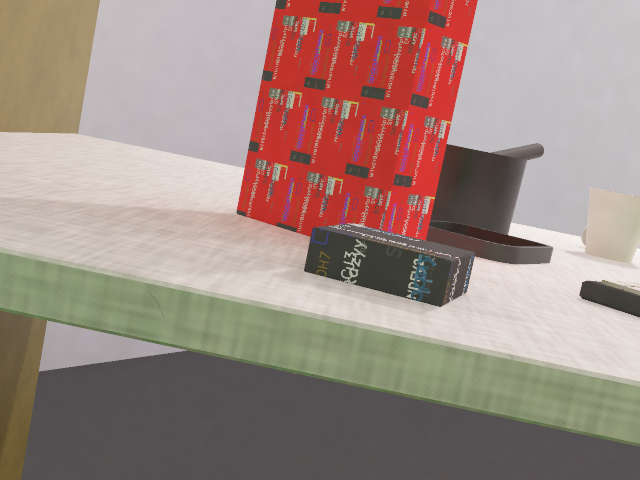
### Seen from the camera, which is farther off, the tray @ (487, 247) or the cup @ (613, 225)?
The cup is the farther one.

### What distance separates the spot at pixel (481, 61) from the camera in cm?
419.9 cm, roughly.

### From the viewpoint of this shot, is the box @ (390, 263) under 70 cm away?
Yes

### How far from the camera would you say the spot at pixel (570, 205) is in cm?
About 395.4 cm.

